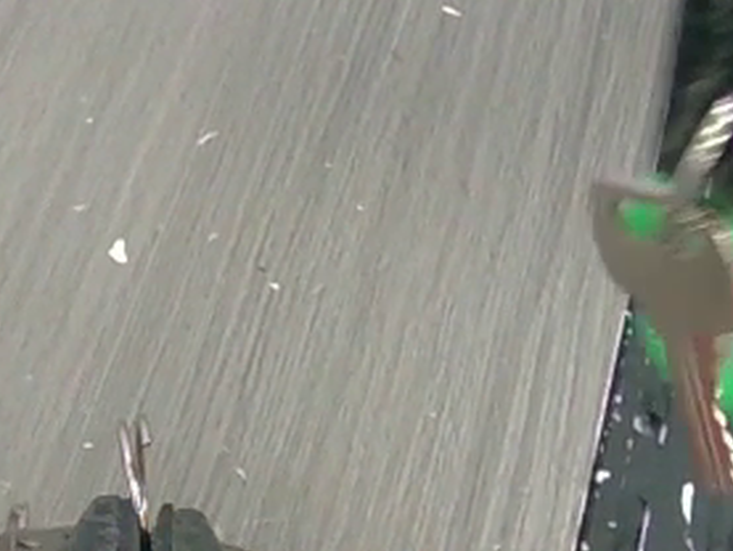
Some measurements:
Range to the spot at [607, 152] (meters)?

The spot at [607, 152] sits about 0.488m away.

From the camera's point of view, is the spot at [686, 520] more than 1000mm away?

Nope.

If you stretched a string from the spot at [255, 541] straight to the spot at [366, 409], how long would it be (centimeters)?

roughly 6.5cm

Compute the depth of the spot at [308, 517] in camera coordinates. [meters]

Around 0.395m.

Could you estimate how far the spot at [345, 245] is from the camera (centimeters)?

Maybe 45.5cm.

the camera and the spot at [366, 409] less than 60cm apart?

Yep.

